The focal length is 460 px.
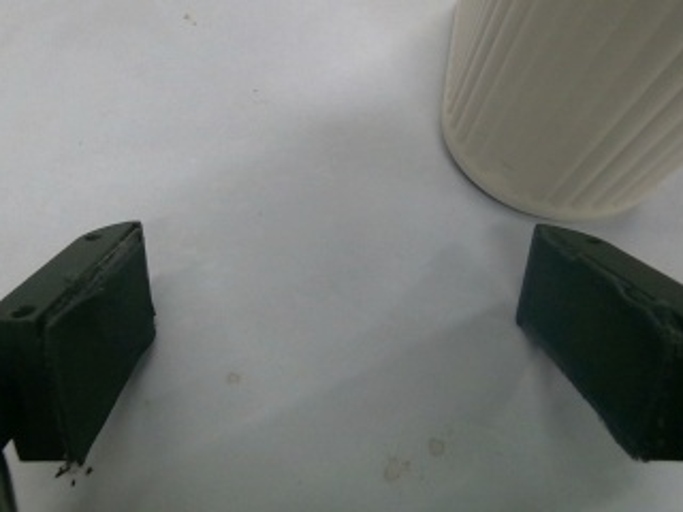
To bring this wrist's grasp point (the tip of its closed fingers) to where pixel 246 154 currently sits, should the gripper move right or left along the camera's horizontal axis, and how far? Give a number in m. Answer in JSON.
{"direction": "left", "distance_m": 0.027}

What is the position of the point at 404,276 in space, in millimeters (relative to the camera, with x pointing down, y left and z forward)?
(5, -14, 110)

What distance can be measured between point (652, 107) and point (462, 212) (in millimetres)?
44

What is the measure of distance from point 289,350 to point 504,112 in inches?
2.70

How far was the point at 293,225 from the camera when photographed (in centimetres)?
11.3

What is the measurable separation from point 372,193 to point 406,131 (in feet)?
0.075

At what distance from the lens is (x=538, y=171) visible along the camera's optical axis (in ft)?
0.349

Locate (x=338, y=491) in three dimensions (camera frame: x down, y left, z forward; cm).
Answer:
(4.5, 0.1, 8.9)

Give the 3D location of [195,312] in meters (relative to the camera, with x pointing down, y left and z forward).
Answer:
(0.013, 0.033, 0.102)

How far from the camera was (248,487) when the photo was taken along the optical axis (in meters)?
0.088

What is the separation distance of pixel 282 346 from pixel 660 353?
0.217 feet

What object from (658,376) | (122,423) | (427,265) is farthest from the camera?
(427,265)

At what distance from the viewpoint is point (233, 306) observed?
4.06 inches

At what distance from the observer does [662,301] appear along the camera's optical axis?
0.216 feet

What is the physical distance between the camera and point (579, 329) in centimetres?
7.9

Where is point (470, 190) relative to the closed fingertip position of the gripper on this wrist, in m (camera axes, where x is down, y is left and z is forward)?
(-0.019, -0.031, 0.010)

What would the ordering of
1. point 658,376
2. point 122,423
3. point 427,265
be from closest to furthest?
point 658,376 → point 122,423 → point 427,265

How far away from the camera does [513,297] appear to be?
110mm

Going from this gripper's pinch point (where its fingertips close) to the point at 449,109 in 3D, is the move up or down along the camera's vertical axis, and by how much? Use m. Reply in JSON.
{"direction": "up", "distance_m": 0.040}

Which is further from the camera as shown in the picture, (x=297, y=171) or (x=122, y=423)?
(x=297, y=171)

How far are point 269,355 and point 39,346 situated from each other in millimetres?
49

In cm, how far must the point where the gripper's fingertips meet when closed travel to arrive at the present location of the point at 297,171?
2.9

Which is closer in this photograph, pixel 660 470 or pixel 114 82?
pixel 660 470

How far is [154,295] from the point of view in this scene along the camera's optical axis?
0.335ft

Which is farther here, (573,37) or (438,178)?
(438,178)

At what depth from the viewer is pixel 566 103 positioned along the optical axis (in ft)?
0.295

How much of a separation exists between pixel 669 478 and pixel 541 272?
0.146ft
